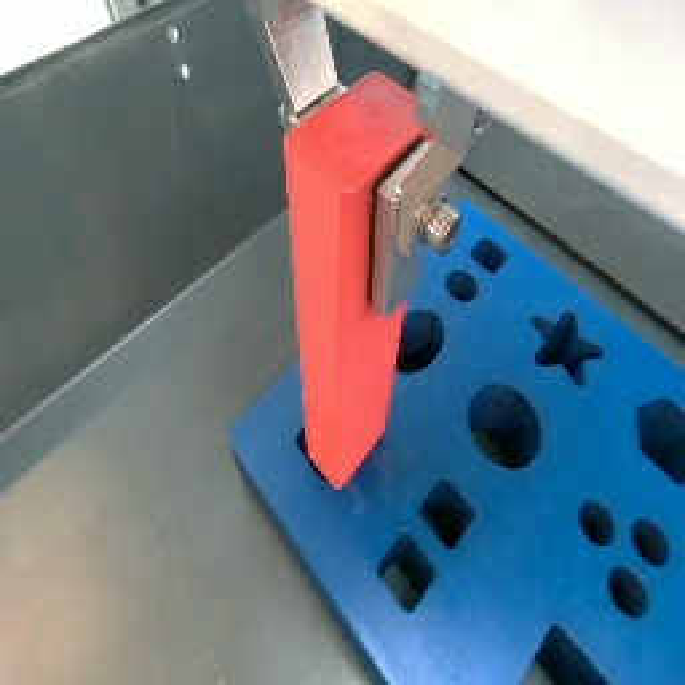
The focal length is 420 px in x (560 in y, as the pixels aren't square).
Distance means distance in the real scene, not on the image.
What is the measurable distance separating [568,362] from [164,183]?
30.8 centimetres

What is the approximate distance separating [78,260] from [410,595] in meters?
0.278

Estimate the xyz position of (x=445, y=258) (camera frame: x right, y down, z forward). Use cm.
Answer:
(8.1, -4.6, 30.5)

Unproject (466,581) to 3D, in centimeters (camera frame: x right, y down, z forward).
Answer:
(6.6, 9.0, 20.7)

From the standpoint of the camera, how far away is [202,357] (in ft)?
1.076

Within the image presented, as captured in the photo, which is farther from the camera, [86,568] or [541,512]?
[86,568]

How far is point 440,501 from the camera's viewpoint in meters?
0.245

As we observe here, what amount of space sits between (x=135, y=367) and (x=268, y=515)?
5.81 inches

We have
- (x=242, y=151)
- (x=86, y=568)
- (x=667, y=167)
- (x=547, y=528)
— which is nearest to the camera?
(x=667, y=167)

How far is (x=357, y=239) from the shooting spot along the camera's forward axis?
118 mm

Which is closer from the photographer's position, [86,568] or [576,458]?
[576,458]

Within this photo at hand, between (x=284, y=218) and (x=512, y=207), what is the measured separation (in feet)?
0.720

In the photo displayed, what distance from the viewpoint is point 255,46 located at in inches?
12.57

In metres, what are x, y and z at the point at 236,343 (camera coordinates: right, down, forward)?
(-0.078, 0.001, 0.333)

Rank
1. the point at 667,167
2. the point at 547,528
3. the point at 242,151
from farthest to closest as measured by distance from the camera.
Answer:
the point at 242,151
the point at 547,528
the point at 667,167

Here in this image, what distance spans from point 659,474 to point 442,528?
0.121 m

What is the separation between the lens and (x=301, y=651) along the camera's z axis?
238mm

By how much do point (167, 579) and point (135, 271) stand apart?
173 millimetres

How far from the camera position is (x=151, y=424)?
0.990 feet

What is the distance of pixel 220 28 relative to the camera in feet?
0.972

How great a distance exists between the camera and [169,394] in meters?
0.313

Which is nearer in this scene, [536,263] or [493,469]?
[493,469]

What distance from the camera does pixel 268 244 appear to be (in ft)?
1.255
